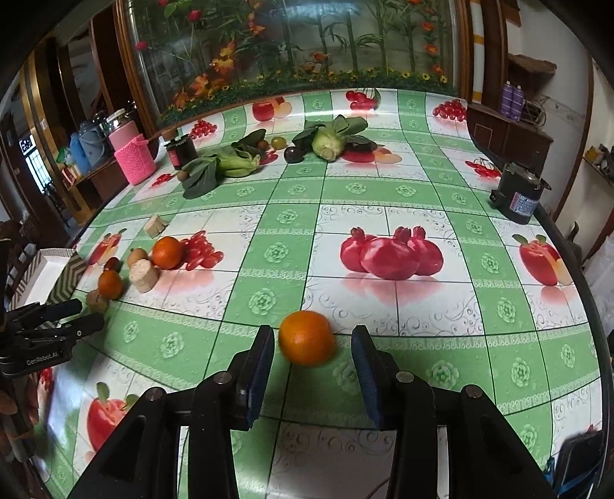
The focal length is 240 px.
Operator: What distance is pixel <352, 471> from the camera at?
1) 9 centimeters
2) 4 centimeters
3) 2 centimeters
4) 20 centimeters
Robot: 1) 9 centimeters
Operator: Please report the distance between the lens and pixel <330, 183>.
1) 17 centimeters
2) 27 centimeters
Robot: 2) 27 centimeters
Operator: Is pixel <408, 411> or is pixel <428, 153> the farther one from the camera?
1) pixel <428, 153>
2) pixel <408, 411>
Robot: 1) pixel <428, 153>
